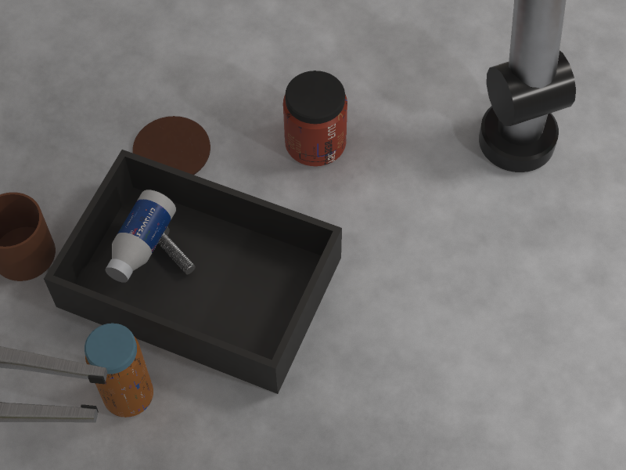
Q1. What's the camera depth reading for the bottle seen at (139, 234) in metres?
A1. 1.38

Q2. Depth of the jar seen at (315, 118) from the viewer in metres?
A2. 1.44

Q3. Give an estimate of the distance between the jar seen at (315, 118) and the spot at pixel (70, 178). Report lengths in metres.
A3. 0.34

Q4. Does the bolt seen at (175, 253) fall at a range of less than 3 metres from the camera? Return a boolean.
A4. true

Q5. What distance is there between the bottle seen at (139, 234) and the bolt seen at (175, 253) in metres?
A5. 0.07

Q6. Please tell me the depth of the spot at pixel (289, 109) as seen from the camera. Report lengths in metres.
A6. 1.45

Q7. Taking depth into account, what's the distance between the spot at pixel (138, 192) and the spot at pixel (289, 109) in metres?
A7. 0.23

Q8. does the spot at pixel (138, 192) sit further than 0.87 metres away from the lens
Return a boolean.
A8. true

